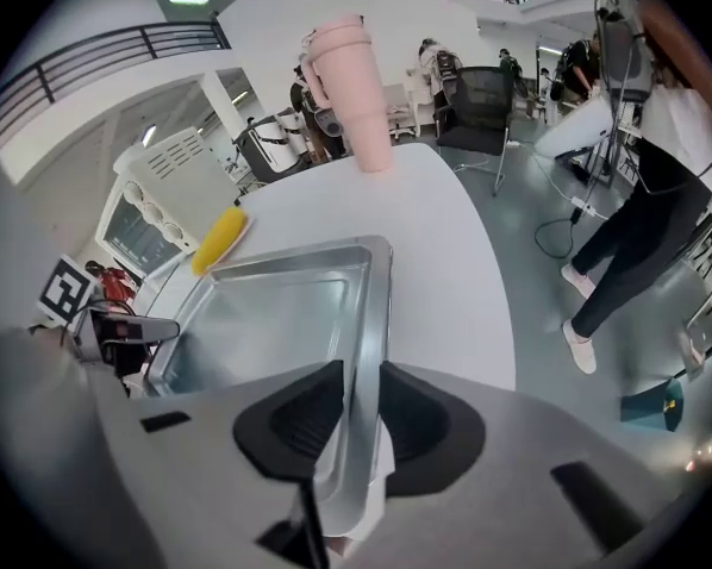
Compared with point (428, 230), is point (403, 332) farther from the camera? (Y/N)
=> N
Compared with point (292, 194), is point (337, 376) farther from the camera? (Y/N)
=> N
What distance is point (486, 319) from the camera at in millimetres?
=> From where the picture was taken, point (486, 319) is about 117mm away.
